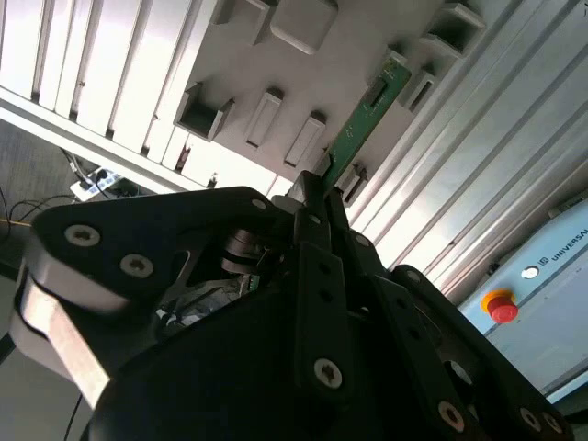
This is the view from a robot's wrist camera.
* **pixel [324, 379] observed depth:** 6.5 cm
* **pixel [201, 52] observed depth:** 33.2 cm
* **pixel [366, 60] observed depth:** 32.6 cm
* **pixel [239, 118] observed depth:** 36.1 cm
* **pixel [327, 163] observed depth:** 16.9 cm
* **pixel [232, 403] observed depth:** 6.1 cm
